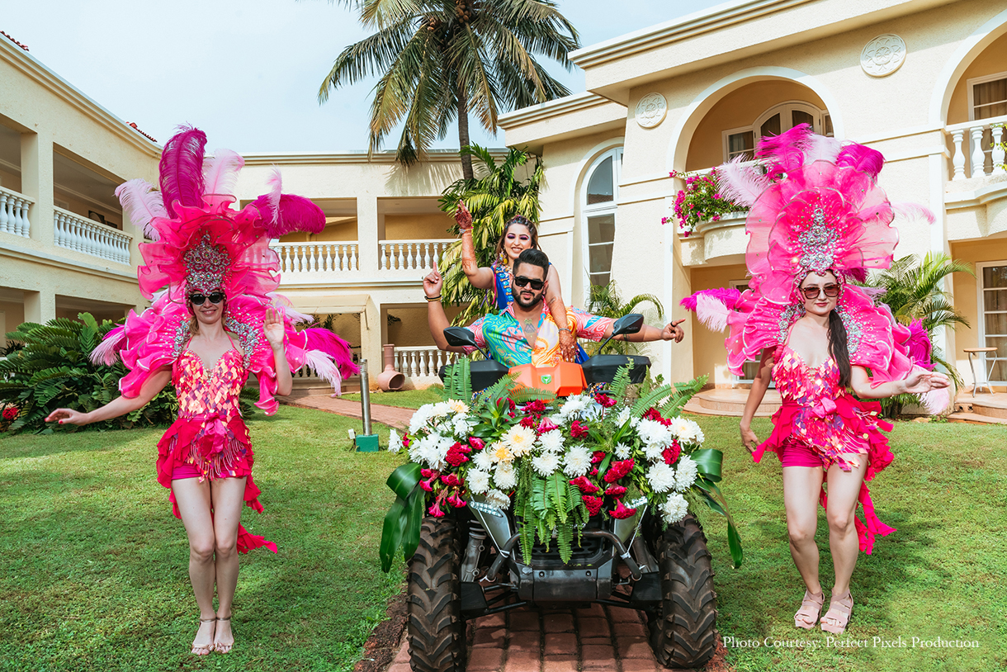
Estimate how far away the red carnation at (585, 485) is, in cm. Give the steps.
Edges: (574, 477), (600, 495)
True size ≈ 12.5 cm
Size in the image = sqrt((600 - 574)^2 + (495 - 477)^2) = 32 px
Focal length ≈ 650 px
Depth = focal length * true size / size in the image = 650 * 12.5 / 32 = 253.9 cm
